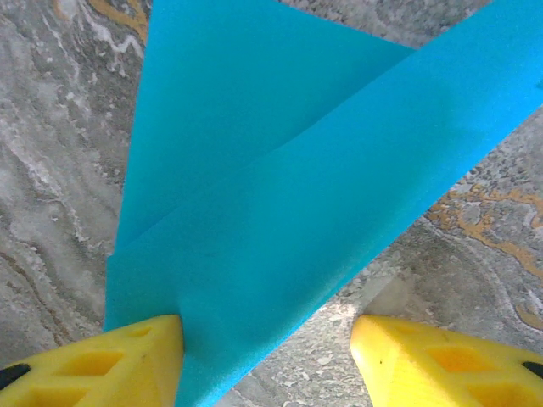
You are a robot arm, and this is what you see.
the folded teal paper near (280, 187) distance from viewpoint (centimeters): 7.6
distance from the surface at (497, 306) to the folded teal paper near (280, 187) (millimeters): 64
